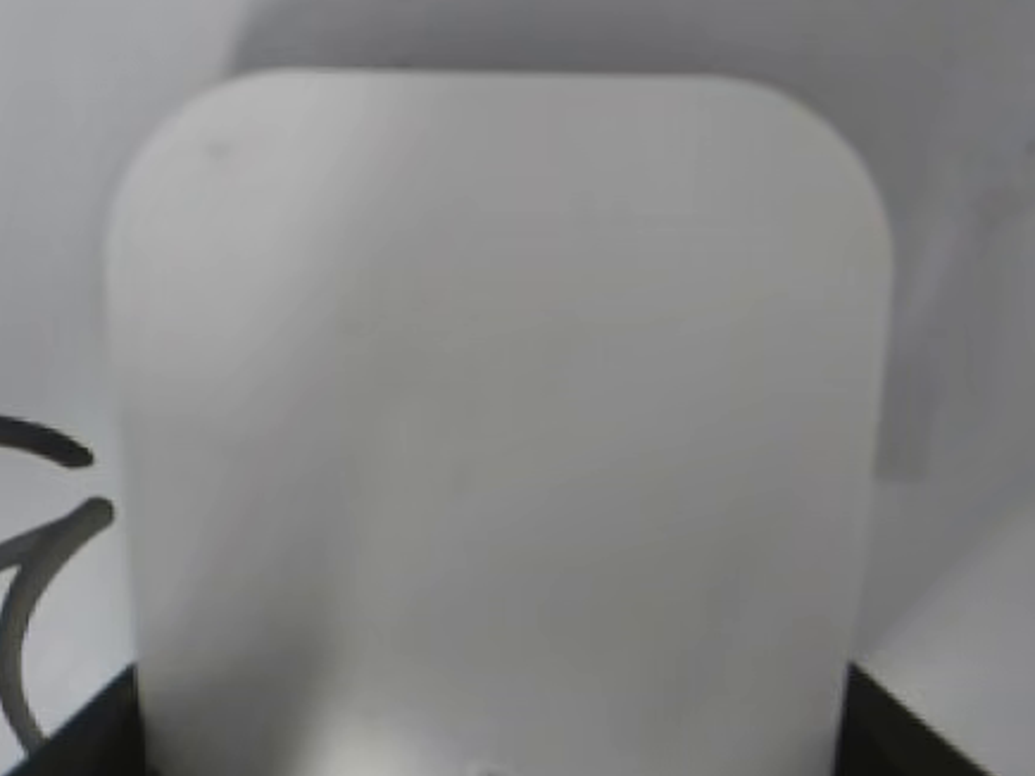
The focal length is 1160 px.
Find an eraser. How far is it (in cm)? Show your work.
Pixel: (500, 562)
Opposite edges: (134, 587), (855, 587)
Apparent size = 855 − 134 = 721 px
Physical size ≈ 6.0 cm
Distance from the camera = focal length × physical size ÷ apparent size = 1160 × 6.0 ÷ 721 = 9.7 cm
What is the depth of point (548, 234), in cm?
8.8
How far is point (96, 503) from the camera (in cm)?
14.8
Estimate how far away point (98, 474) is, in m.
0.146
